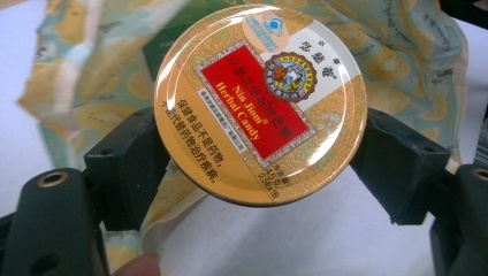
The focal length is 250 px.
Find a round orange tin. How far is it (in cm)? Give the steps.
Position in the image: (259, 100)
Opposite edges: (207, 16), (313, 191)
Apparent size = sqrt((313 - 207)^2 + (191 - 16)^2) = 205 px
Real size ≈ 7.0 cm
Depth = focal length * real size / apparent size = 250 * 7.0 / 205 = 8.5 cm
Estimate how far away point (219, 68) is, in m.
0.084
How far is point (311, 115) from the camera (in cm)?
8.2
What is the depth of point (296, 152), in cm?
7.8
